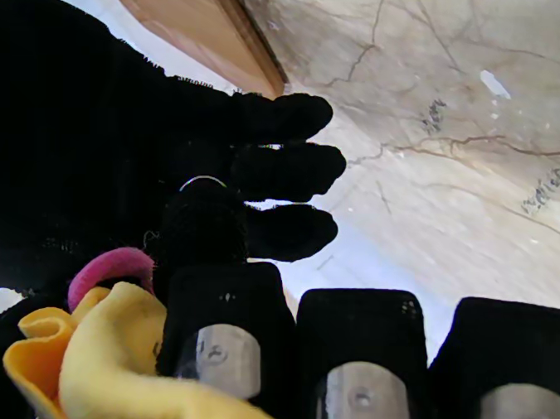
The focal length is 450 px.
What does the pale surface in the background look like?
It looks like a glossy, marble-like surface with brownish veins.
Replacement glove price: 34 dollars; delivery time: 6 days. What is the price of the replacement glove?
34 dollars
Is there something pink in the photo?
Yes, there is a curved pink item near the lower left.
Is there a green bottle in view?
No, there is no green bottle in view.
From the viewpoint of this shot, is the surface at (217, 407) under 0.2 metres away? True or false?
true
